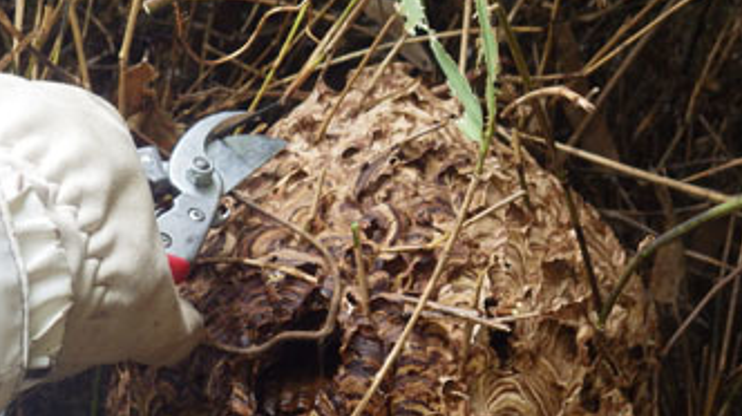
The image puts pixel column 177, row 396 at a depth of 94.0 cm.
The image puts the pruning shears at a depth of 93.1 cm.
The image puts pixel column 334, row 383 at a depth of 92.3 cm.
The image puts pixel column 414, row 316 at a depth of 90.2 cm.
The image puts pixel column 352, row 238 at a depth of 95.4 cm.
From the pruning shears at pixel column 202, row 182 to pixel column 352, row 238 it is 9.6 cm.
